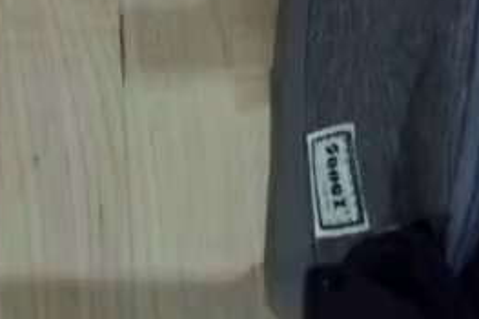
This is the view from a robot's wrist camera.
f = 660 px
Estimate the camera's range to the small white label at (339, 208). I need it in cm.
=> 23
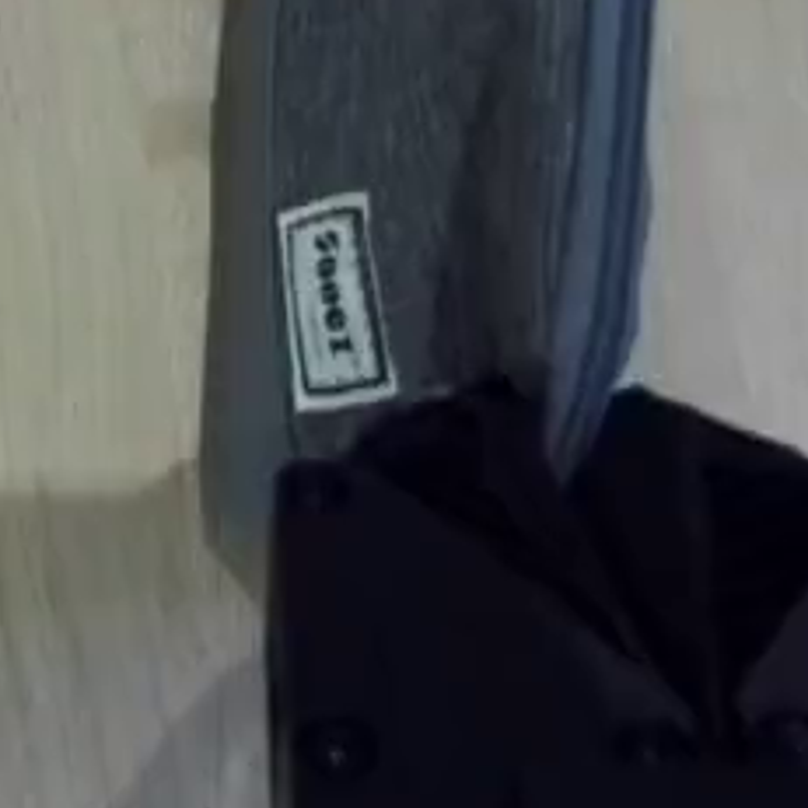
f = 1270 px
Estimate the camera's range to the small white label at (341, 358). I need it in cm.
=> 23
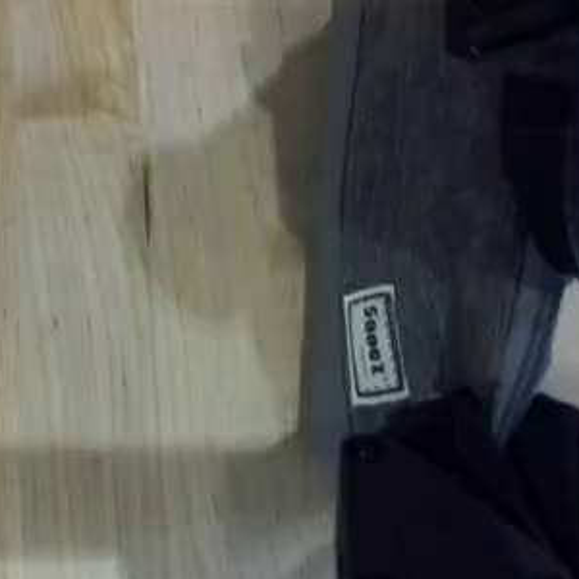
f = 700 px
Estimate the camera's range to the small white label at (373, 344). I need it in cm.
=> 21
